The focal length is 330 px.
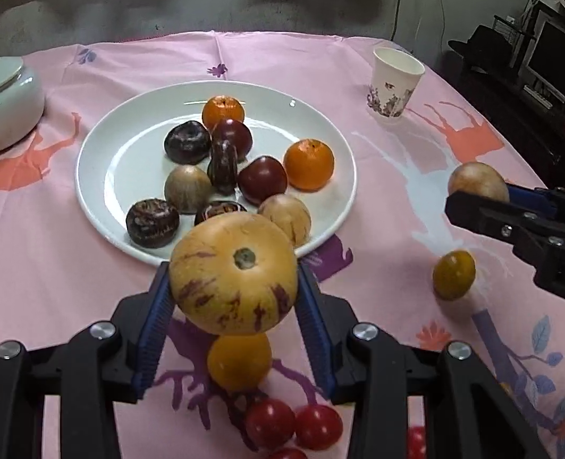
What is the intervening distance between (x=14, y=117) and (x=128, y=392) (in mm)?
360

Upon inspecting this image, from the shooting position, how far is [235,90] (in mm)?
354

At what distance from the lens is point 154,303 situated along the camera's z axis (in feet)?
0.298

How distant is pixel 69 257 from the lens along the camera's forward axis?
0.713 ft

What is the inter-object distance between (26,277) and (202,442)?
17.9cm

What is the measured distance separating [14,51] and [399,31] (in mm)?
1363

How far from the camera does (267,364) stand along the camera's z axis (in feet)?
0.588

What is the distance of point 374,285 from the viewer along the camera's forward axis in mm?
256

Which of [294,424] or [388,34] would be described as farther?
[388,34]

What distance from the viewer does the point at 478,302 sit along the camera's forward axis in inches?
10.14

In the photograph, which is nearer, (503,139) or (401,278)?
(401,278)

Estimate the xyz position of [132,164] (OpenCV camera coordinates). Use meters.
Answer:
(-0.141, -0.060, 0.282)

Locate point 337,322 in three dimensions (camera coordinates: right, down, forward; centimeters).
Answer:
(1.7, 2.8, 9.4)

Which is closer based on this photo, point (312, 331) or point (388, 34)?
point (312, 331)

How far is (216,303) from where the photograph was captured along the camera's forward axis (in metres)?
0.098

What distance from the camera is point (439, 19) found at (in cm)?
103.3

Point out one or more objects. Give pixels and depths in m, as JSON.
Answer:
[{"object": "pink worktop", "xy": [30, 284], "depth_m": 0.195}, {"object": "round yellow purple-streaked fruit", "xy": [234, 274], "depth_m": 0.101}]

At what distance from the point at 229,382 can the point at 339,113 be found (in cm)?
34.3
